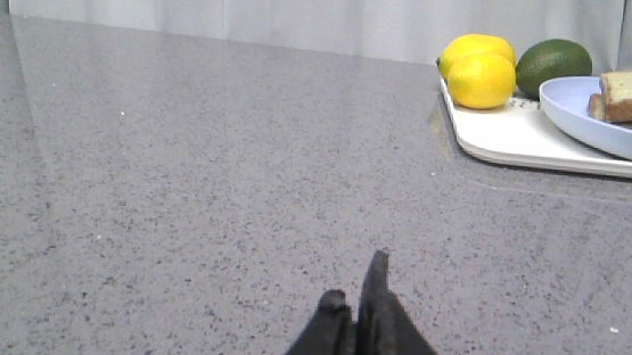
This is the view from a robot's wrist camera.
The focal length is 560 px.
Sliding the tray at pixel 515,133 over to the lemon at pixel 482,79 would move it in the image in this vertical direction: up.
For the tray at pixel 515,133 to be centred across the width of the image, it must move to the left.
